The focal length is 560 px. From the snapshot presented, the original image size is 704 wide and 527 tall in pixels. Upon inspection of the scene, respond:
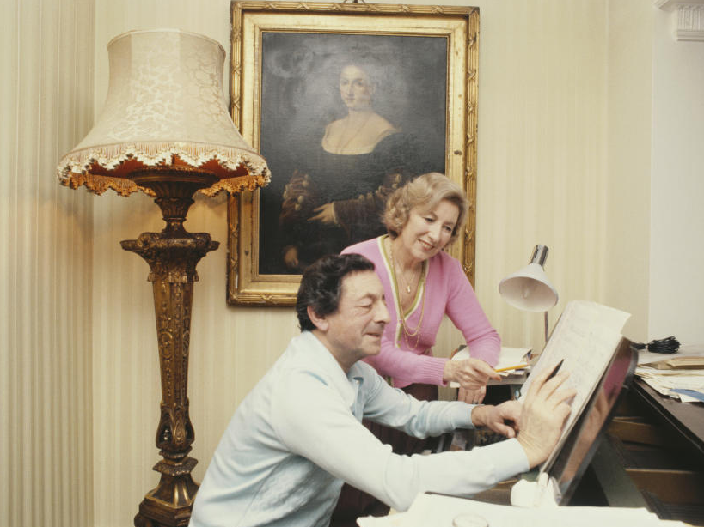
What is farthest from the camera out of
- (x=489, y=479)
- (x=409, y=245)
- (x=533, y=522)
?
(x=409, y=245)

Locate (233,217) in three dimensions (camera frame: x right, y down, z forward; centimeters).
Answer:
(-59, -23, 281)

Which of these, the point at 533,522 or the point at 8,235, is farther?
the point at 8,235

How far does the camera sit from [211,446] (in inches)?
115

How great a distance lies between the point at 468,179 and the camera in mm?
2809

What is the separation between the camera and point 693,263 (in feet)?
7.40

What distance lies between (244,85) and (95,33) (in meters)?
0.80

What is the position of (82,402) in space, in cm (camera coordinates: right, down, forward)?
(-132, 68, 277)

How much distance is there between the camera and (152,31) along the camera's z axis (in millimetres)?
2136

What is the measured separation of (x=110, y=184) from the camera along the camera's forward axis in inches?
97.6

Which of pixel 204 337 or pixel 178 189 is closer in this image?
pixel 178 189

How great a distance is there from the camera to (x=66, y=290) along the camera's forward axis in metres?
2.58

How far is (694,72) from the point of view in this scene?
2247 mm

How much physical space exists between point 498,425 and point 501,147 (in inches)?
71.3

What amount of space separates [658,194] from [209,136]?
5.90 ft

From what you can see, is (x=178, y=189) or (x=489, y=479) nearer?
(x=489, y=479)

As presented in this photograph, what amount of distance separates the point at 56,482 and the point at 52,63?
1837mm

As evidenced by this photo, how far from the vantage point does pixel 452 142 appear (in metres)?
2.82

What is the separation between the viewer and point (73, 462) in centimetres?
269

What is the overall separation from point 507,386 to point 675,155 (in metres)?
1.15

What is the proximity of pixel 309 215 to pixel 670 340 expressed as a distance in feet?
5.47

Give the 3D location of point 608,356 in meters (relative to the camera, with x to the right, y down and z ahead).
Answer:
(0.46, 0.17, 1.02)

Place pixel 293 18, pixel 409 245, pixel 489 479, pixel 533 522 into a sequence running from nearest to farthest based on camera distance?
pixel 533 522 < pixel 489 479 < pixel 409 245 < pixel 293 18
